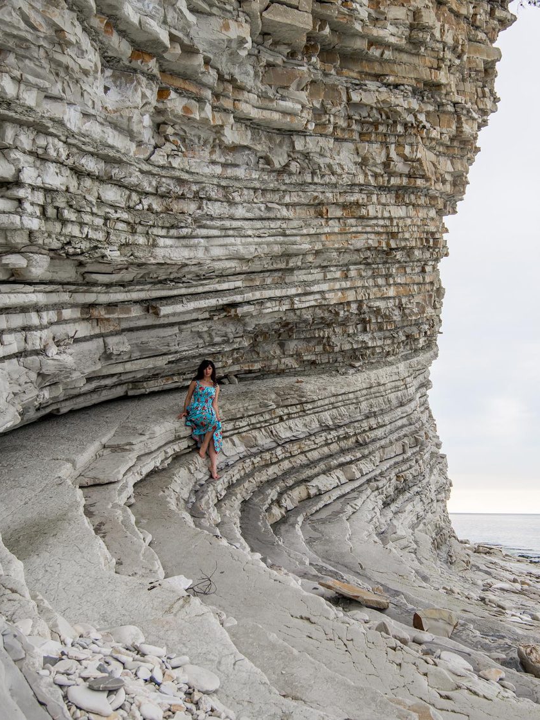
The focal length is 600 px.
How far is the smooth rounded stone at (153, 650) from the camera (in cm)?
335.0
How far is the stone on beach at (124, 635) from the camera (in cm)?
349.2
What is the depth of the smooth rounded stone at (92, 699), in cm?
273.8
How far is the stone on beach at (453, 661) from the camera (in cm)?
476.2
